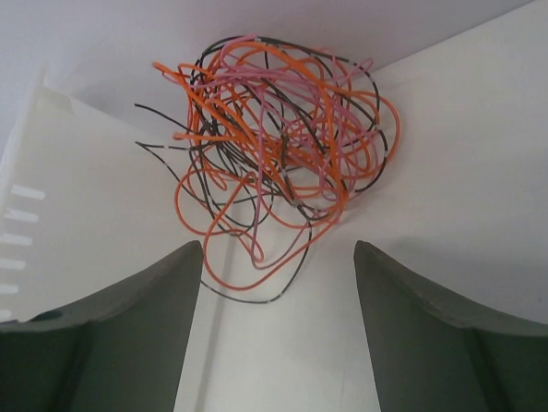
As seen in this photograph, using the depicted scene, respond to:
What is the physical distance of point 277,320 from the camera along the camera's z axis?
22.8 cm

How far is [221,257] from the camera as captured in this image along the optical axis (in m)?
0.271

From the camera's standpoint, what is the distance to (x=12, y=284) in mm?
162

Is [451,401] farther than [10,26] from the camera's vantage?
No

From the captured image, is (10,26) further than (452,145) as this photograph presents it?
Yes

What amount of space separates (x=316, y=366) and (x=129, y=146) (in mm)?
167

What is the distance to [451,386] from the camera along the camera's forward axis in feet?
0.215

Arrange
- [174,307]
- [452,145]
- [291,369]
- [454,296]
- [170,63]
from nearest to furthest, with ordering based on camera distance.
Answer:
[454,296] < [174,307] < [452,145] < [291,369] < [170,63]

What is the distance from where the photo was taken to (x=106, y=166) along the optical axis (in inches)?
8.00

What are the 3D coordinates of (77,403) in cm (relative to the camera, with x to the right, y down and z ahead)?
(-3.6, 3.6, 6.4)

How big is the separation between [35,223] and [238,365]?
0.152 meters

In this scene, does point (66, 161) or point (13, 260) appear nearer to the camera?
point (13, 260)

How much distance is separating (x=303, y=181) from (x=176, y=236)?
0.090m

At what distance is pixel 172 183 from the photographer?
9.41 inches

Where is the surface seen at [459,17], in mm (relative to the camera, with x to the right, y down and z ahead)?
(90, -91, 172)

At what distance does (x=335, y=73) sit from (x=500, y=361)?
0.199 metres

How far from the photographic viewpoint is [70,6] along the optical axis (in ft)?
0.671

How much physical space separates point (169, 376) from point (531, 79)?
180 mm

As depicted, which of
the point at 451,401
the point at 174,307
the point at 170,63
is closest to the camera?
the point at 451,401

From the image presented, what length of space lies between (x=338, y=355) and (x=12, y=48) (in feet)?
0.957

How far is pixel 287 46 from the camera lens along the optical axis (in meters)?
0.208

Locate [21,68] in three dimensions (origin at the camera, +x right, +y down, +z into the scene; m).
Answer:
(-0.192, -0.104, 0.276)

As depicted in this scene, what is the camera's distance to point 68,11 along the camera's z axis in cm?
20.9
